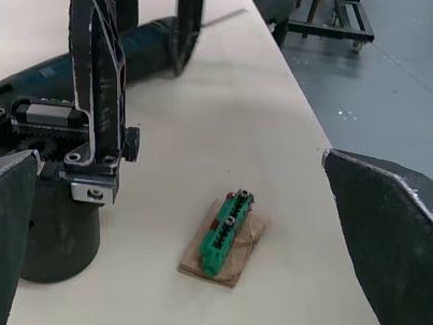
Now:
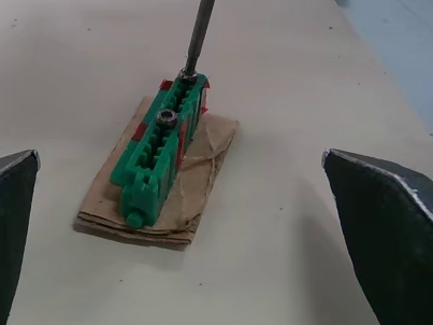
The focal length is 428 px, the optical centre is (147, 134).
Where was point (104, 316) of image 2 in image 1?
[197, 319]
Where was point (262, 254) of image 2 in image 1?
[274, 291]
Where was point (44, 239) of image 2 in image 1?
[162, 281]
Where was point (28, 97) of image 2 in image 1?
[139, 201]
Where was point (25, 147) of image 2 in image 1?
[143, 231]
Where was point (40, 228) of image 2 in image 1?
[159, 276]
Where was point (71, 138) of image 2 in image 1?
[167, 226]
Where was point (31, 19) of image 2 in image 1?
hidden
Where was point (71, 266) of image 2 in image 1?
[178, 295]
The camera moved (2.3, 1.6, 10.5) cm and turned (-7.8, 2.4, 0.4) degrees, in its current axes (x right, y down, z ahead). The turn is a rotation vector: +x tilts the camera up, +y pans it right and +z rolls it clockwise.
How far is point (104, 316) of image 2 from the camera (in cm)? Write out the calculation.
Same point in image 1: (197, 319)
Lens distortion: small
Corrected for the turn = (197, 319) rotated by (7.8, -2.4, -0.4) degrees = (178, 252)
Parallax in x = 178 - 104 = 74 px
Pixels from centre = 178 - 147 = 31 px
Depth = (focal length * move right - pixels from centre * move ahead) / parallax = (428 * 2.3 - 31 * 10.5) / 74 = (984.4 - 325.5) / 74 = 658.9 / 74 = 8.9 cm
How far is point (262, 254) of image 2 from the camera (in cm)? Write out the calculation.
Same point in image 1: (274, 291)
Lens distortion: small
Corrected for the turn = (274, 291) rotated by (7.8, -2.4, -0.4) degrees = (251, 226)
Parallax in y = 226 - 254 = -28 px
Pixels from centre = 226 - 134 = 92 px
Depth = (focal length * move down - pixels from centre * move ahead) / parallax = (428 * 1.6 - 92 * 10.5) / (-28) = (684.8 - 966) / (-28) = -281.2 / (-28) = 10.0 cm
